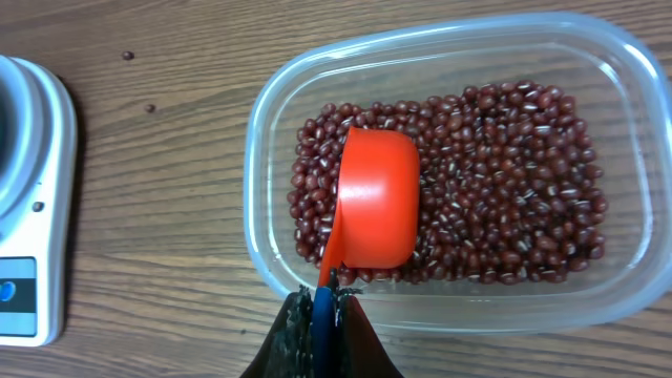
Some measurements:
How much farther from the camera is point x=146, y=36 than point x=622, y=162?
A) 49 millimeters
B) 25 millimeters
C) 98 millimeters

C

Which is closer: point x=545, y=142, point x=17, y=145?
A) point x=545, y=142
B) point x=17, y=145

A

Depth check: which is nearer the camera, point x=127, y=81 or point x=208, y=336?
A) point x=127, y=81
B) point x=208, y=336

B

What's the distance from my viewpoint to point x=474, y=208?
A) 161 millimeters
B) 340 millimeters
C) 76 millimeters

A

